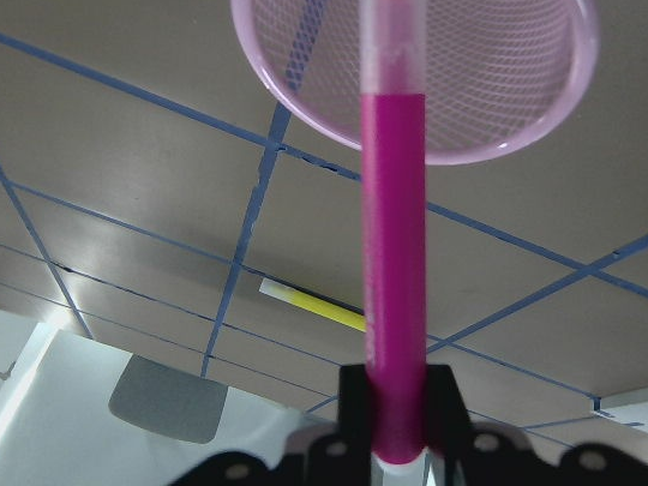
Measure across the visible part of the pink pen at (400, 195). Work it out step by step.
Real size ≈ 1.5 cm
Opposite edges: (363, 195), (424, 195)
Size in the image = 424 - 363 = 61 px
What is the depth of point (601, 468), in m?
0.102
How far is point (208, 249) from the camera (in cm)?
54.7
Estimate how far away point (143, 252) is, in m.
0.601
